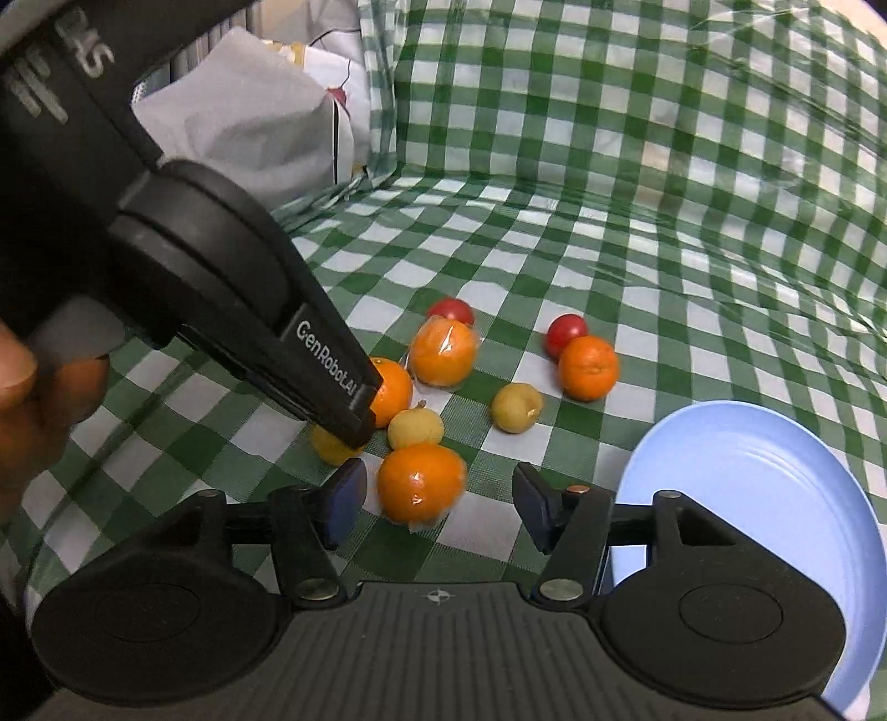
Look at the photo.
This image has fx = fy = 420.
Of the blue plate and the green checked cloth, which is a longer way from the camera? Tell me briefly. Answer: The green checked cloth is the more distant one.
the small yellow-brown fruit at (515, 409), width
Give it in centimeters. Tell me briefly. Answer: Probably around 2.5 cm.
